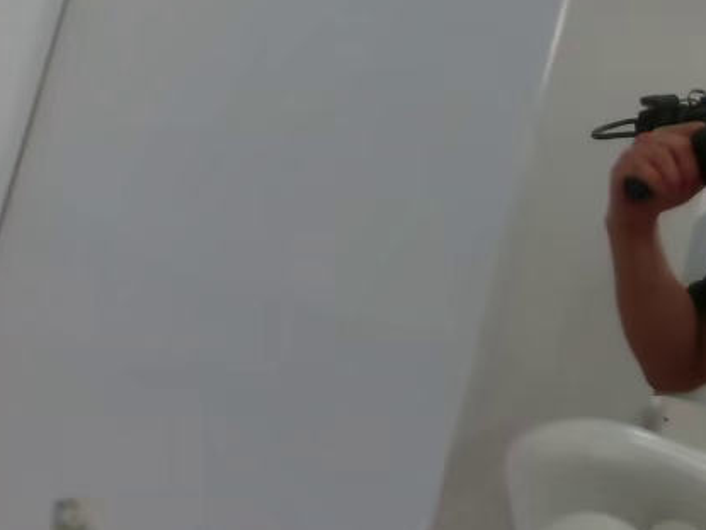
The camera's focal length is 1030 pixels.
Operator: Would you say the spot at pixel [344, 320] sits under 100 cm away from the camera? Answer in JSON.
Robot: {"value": true}
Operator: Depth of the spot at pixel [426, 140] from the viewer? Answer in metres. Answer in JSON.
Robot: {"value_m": 0.828}
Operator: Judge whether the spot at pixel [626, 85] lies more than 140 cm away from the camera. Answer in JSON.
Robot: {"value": true}
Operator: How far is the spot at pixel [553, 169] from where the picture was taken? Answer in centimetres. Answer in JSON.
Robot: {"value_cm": 178.1}
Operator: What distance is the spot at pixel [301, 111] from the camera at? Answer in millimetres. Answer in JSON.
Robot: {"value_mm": 835}
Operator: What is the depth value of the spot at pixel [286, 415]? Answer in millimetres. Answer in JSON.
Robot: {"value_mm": 798}
